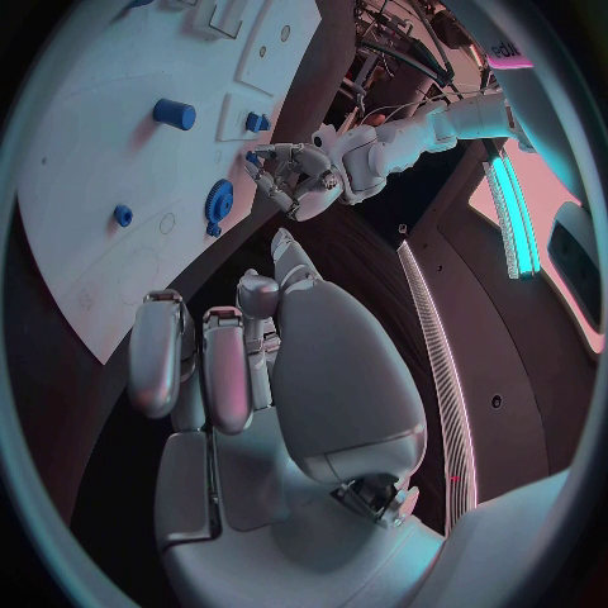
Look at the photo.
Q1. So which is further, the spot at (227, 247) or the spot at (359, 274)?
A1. spot at (359, 274)

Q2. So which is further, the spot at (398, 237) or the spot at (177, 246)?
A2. spot at (398, 237)

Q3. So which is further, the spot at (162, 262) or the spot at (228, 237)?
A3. spot at (228, 237)

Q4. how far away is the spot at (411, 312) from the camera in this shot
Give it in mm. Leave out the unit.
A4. 1948

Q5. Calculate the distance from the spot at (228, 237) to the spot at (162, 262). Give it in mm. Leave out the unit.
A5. 206

